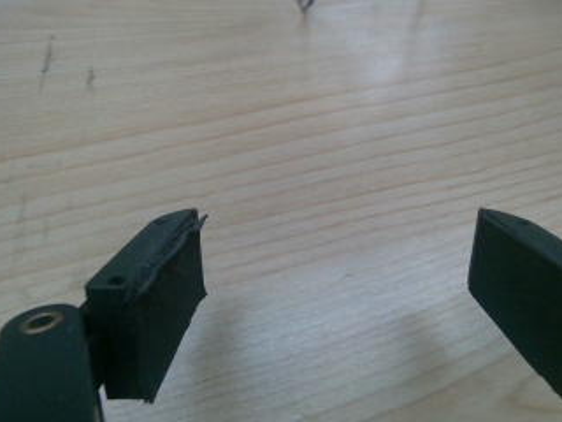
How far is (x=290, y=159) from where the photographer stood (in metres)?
0.154

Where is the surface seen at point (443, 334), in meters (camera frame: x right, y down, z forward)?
(0.051, 0.039, 0.117)

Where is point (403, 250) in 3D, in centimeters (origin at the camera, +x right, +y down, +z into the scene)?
(4.3, 1.4, 13.3)

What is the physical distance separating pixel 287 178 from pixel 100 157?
0.076 metres

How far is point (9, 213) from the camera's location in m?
0.143

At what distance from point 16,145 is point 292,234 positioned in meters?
0.120

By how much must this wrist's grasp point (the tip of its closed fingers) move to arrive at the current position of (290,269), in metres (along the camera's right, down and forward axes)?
(-0.011, 0.012, 0.017)

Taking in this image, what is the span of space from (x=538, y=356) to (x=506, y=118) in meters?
0.125

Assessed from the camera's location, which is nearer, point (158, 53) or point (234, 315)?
point (234, 315)

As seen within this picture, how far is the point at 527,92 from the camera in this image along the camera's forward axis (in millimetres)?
173

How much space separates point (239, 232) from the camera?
0.451 feet

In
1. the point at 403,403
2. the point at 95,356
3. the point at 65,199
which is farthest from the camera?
the point at 65,199

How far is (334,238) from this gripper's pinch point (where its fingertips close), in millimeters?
23

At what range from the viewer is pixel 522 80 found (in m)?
0.178

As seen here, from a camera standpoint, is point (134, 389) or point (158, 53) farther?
point (158, 53)

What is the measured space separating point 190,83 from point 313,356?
5.16 inches

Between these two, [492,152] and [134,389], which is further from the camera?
[492,152]

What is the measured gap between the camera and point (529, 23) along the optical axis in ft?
0.663

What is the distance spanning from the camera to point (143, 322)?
0.066 metres

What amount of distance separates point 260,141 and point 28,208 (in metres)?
0.090

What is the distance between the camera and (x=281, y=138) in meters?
0.160

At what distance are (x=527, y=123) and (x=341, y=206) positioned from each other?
9.6 centimetres

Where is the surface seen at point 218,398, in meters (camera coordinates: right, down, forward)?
(-0.018, 0.054, 0.110)

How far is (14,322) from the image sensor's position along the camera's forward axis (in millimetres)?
63

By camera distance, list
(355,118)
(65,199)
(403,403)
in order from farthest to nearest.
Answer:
(355,118) → (65,199) → (403,403)

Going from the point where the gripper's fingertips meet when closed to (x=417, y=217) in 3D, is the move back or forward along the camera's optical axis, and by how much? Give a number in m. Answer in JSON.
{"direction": "forward", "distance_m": 0.027}

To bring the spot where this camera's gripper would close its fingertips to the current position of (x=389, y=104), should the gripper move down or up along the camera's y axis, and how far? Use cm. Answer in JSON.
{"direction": "up", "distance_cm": 5.5}
